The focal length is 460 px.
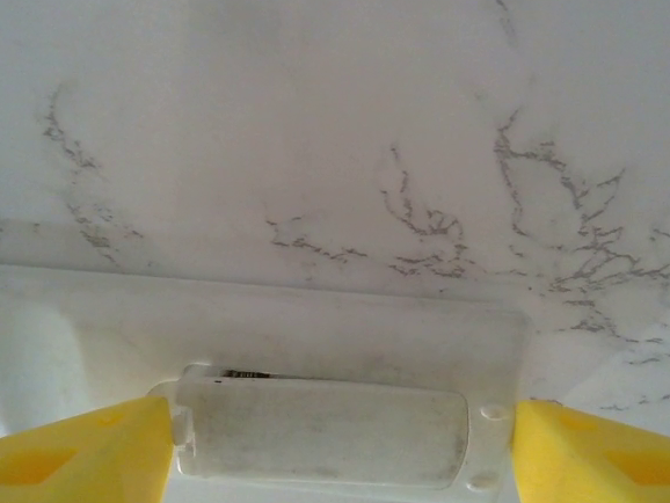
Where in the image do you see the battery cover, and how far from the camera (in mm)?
[321, 428], 94 mm

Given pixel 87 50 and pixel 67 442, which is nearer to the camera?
pixel 67 442

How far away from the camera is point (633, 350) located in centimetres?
11.3

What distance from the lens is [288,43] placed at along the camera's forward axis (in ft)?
0.314

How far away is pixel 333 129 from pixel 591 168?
0.058 meters

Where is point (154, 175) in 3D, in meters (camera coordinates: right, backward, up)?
(-0.042, -0.106, 0.018)

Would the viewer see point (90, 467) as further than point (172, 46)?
No

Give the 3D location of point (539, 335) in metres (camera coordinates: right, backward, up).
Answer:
(0.051, -0.113, -0.021)

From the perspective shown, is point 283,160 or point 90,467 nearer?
point 90,467

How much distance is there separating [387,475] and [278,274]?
0.051m

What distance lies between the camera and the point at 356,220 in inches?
4.20

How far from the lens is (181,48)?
97 mm

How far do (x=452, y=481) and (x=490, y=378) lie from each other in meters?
0.024

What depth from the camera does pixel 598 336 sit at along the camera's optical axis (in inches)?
4.43

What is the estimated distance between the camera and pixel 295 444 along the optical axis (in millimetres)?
95

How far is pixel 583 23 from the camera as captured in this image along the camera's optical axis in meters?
0.091

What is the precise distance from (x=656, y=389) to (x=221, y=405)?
0.356 ft

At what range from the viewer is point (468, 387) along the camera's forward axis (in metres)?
0.095
